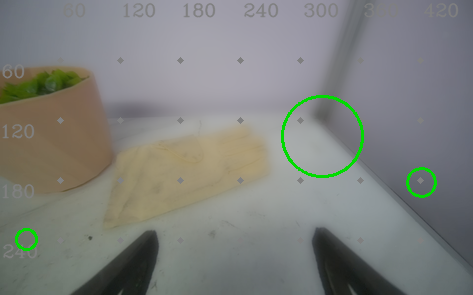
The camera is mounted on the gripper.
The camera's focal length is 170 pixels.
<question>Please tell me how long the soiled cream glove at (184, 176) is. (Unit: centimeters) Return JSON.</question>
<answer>{"estimate_cm": 24.6}</answer>
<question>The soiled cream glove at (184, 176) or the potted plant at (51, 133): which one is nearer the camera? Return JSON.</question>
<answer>{"estimate": "potted plant"}</answer>
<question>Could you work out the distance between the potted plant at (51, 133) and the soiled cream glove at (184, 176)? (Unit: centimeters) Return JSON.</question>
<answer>{"estimate_cm": 14.8}</answer>
